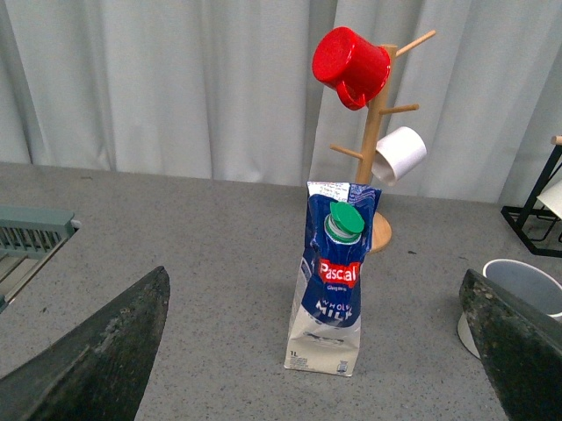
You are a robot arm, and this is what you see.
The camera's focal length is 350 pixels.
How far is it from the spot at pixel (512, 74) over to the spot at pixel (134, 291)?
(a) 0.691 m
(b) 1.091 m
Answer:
a
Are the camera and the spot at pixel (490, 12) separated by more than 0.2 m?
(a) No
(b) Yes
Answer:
b
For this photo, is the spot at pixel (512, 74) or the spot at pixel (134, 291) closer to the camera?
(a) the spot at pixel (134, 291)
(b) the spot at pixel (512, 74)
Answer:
a
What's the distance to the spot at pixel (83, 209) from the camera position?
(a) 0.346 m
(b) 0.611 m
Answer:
b
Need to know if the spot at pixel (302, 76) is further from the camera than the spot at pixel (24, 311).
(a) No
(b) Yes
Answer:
b
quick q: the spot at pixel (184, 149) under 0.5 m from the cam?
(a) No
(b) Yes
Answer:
a
